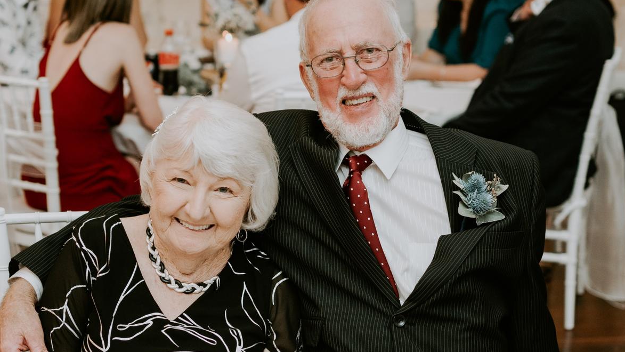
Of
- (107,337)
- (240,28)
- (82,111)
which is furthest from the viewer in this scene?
(240,28)

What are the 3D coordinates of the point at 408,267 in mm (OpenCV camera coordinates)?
(230, 219, 1619)

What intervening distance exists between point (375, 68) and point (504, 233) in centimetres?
51

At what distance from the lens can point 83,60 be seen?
2.76 m

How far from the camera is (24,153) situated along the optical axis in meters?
2.72

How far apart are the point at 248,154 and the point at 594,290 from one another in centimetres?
262

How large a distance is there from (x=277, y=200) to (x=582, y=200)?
1.94 meters

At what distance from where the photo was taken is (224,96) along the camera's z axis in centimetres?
311

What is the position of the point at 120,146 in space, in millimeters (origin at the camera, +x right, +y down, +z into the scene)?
(-858, -132, 3005)

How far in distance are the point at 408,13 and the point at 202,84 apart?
2.13 meters

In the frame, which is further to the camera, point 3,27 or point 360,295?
point 3,27

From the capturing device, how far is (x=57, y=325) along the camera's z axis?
1.49 m

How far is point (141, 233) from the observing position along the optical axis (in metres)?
1.59

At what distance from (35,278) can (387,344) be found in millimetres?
823

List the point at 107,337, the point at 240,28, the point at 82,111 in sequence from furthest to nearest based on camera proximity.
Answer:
the point at 240,28 → the point at 82,111 → the point at 107,337

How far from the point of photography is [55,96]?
278 cm

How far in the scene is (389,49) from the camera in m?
1.69

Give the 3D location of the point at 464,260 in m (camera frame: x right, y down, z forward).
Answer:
(0.34, 0.19, 1.53)

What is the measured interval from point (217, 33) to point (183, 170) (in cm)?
256

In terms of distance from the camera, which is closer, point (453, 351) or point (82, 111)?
point (453, 351)

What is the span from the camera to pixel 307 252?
62.3 inches

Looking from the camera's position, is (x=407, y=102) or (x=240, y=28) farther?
(x=240, y=28)

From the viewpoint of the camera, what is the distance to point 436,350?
1.54m
